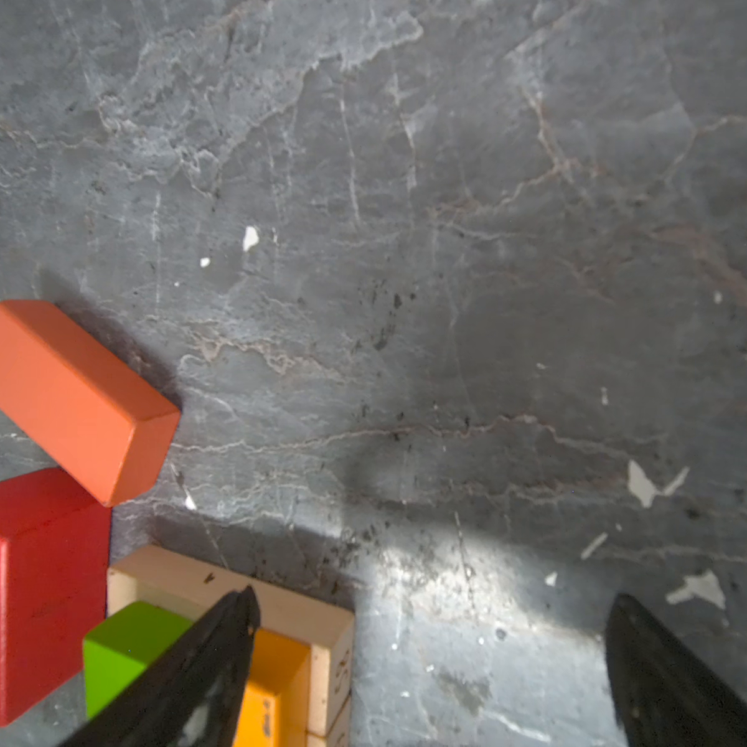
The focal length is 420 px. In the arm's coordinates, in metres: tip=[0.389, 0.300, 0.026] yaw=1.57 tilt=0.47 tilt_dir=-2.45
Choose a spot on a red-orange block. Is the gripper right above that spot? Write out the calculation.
Red-orange block: at (55, 380)
Going straight down, the gripper lands at: (443, 577)
Error right in the picture ≈ -0.109 m
Error up in the picture ≈ 0.046 m
Picture right, in the arm's axes = (cos(yaw), sin(yaw)) = (cos(1.57), sin(1.57)) = (0.001, 1.000)
Picture up, in the arm's axes = (-sin(yaw), cos(yaw)) = (-1.000, 0.001)
Move = error right × picture right + error up × picture up = -0.109 × (0.001, 1.000) + 0.046 × (-1.000, 0.001) = (-0.046, -0.109) m
Target = tip + move = (0.389, 0.300) + (-0.046, -0.109) = (0.343, 0.191) m
Distance to move = √((-0.046)² + (-0.109)²) = 0.118 m
Lined up (within 0.02 m)? 0.118 ≥ 0.02, so no
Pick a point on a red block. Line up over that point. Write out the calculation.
Red block: at (26, 530)
Going straight down, the gripper lands at: (443, 577)
Error right in the picture ≈ -0.114 m
Error up in the picture ≈ 0.007 m
Picture right, in the arm's axes = (cos(yaw), sin(yaw)) = (cos(1.57), sin(1.57)) = (0.001, 1.000)
Picture up, in the arm's axes = (-sin(yaw), cos(yaw)) = (-1.000, 0.001)
Move = error right × picture right + error up × picture up = -0.114 × (0.001, 1.000) + 0.007 × (-1.000, 0.001) = (-0.007, -0.114) m
Target = tip + move = (0.389, 0.300) + (-0.007, -0.114) = (0.382, 0.186) m
Distance to move = √((-0.007)² + (-0.114)²) = 0.114 m
Lined up before moving (within 0.02 m)? 0.114 ≥ 0.02, so no
